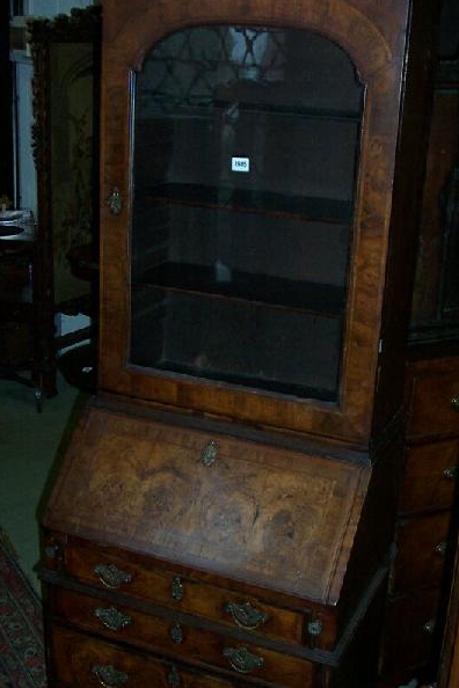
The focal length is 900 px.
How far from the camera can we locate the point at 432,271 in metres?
2.31

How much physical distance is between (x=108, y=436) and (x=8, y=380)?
9.78ft

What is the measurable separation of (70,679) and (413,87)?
157 cm

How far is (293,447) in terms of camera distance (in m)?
1.93

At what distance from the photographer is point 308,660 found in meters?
1.88

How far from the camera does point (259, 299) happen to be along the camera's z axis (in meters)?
2.03

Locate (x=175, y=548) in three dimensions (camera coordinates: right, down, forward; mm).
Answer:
(-117, 444, 1956)

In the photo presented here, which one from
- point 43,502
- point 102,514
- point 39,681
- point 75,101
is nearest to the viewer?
point 102,514

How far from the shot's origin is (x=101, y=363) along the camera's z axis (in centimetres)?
210

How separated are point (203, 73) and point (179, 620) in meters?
1.21

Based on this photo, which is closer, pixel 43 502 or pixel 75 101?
pixel 43 502

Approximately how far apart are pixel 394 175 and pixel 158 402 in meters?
0.75

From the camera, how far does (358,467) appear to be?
1883 mm

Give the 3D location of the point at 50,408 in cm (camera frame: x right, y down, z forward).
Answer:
(-92, 33, 460)

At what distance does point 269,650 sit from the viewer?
1.91 metres

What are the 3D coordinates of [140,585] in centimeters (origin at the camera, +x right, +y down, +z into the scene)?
(-20, 54, 202)

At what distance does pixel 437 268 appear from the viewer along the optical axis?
2.31m

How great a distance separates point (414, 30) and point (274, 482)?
3.11ft

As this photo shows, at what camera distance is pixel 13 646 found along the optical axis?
2.85 metres

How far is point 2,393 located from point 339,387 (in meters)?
3.23

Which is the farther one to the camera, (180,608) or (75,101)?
(75,101)

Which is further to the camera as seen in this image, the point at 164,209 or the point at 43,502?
the point at 43,502

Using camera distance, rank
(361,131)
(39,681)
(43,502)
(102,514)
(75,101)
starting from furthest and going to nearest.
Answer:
(75,101), (43,502), (39,681), (102,514), (361,131)
